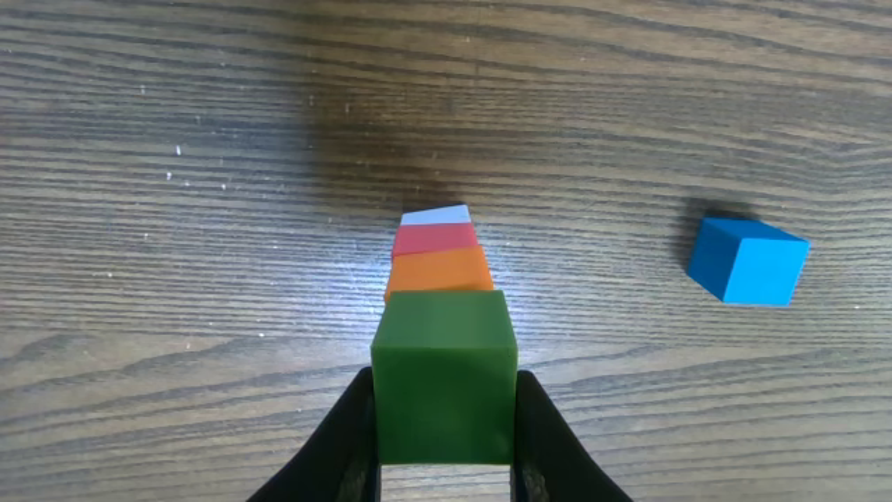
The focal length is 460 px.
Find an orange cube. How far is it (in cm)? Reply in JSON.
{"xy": [439, 272], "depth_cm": 11.5}
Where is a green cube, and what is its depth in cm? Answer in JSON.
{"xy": [443, 368], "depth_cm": 8.0}
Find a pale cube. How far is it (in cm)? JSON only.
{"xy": [435, 215], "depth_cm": 17.0}
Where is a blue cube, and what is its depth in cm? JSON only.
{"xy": [749, 261], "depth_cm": 16.4}
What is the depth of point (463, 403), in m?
0.081
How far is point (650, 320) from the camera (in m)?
0.201
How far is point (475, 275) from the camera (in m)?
0.111
